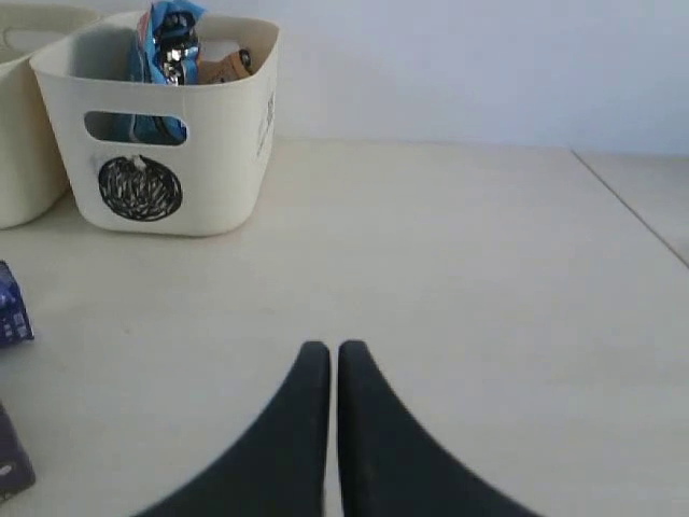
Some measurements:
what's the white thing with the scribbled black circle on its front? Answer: It's a plastic bin with a cut-out handle.
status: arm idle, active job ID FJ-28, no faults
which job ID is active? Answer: The active job ID is FJ-28.
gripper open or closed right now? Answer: closed, or very nearly
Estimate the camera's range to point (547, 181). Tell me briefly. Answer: 62.0 cm or so.
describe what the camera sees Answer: A pale tabletop with two off-white bins at the back left, one holding crinkly snack-type packaging, a couple of dark items at the left edge, and dark gripper fingers at the bottom.
